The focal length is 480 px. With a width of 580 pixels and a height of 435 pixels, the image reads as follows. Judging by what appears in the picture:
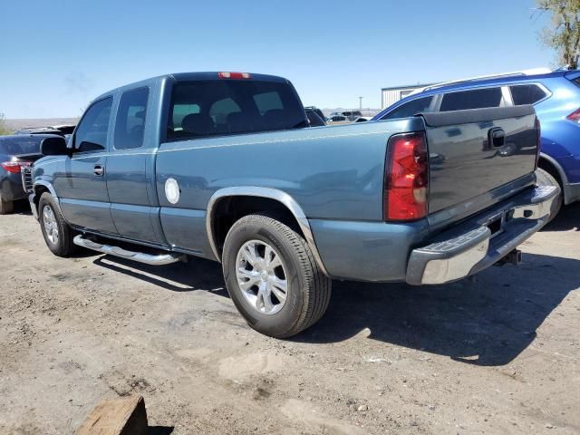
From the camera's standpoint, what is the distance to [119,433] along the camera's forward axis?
2133mm

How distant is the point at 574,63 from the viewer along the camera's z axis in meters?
23.7

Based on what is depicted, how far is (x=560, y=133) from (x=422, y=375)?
3.87 metres

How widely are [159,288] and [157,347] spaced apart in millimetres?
1307

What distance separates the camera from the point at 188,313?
157 inches

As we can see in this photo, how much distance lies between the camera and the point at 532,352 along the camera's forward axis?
304cm

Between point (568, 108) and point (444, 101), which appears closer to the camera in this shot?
point (568, 108)

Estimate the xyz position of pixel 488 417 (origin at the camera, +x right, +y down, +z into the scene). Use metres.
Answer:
(1.01, 1.02, 2.42)

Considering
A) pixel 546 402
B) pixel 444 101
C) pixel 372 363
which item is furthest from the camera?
pixel 444 101

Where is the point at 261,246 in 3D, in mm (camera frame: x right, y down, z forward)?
(-204, 211, 3404)

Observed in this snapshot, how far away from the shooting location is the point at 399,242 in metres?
2.60

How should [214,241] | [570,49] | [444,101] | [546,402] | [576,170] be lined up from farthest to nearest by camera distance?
[570,49], [444,101], [576,170], [214,241], [546,402]

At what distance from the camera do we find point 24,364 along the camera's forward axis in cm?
327

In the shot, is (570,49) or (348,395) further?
(570,49)

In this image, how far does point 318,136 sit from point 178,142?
1.47 metres

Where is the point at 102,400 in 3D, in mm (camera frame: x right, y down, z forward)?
(-1002, 977, 2545)

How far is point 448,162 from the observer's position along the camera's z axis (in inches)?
108

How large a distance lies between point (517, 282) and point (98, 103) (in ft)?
14.7

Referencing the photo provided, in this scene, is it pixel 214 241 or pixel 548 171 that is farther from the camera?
pixel 548 171

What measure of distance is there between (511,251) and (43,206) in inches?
214

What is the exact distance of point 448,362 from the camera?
9.76ft

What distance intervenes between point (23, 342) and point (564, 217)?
6.53m

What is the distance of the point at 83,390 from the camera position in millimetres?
2900
